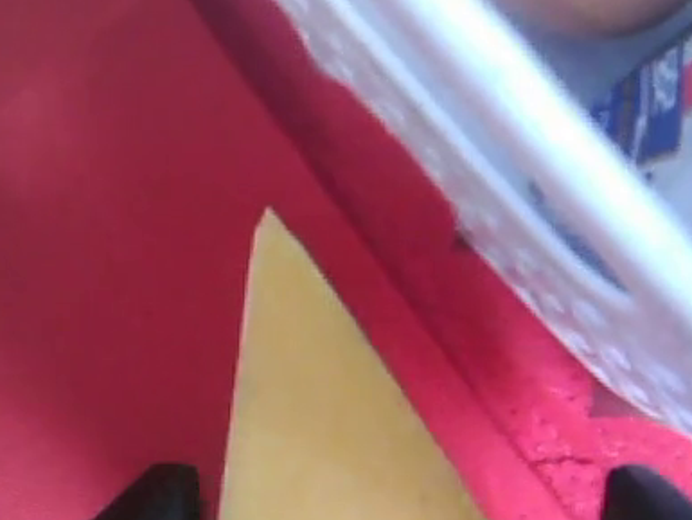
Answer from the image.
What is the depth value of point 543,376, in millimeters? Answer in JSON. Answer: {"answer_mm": 137}
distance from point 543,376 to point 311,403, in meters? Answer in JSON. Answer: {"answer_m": 0.042}
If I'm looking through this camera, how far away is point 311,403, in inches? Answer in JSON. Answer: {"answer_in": 4.5}
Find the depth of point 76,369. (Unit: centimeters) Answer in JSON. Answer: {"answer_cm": 13.3}
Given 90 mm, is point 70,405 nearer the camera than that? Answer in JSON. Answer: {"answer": false}
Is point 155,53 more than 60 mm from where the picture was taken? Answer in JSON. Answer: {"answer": true}
